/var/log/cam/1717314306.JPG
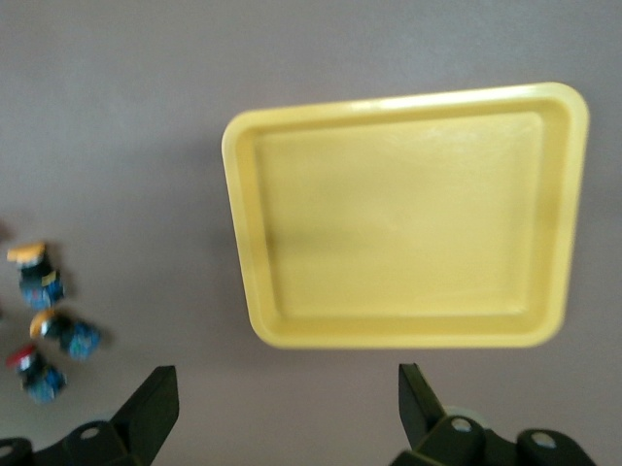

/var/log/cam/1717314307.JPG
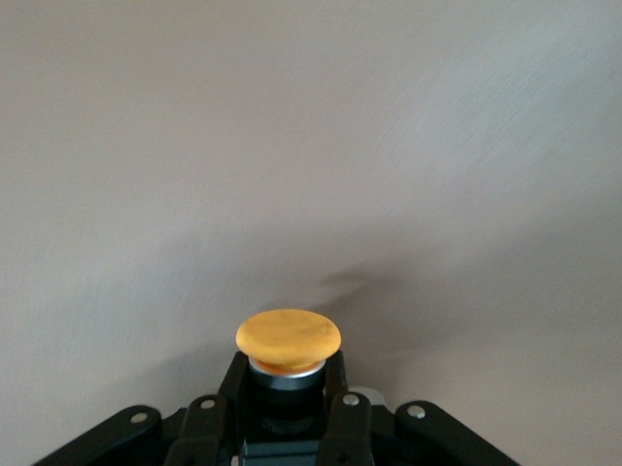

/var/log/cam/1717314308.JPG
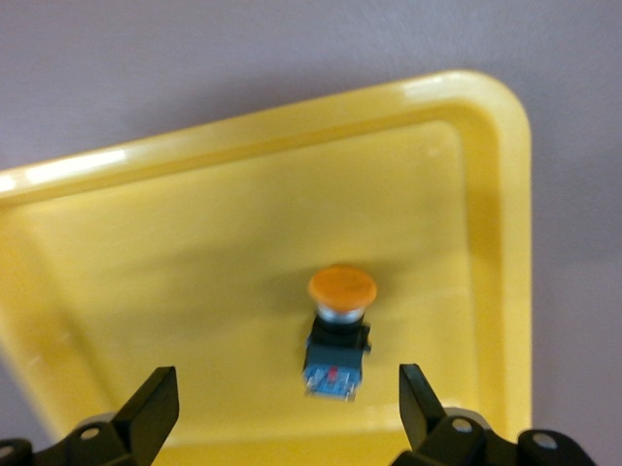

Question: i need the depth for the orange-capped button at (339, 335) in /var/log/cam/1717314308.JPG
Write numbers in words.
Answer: nine inches

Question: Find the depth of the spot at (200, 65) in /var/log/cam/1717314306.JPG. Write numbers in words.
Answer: fifteen inches

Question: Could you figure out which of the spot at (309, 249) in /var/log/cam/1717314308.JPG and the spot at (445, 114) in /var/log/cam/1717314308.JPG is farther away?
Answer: the spot at (309, 249) in /var/log/cam/1717314308.JPG

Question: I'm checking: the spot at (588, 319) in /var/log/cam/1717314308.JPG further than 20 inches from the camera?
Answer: no

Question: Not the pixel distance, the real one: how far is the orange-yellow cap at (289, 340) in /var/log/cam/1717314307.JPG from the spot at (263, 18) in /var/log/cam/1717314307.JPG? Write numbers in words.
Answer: six inches

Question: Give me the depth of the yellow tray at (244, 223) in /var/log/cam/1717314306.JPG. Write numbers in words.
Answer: sixteen inches

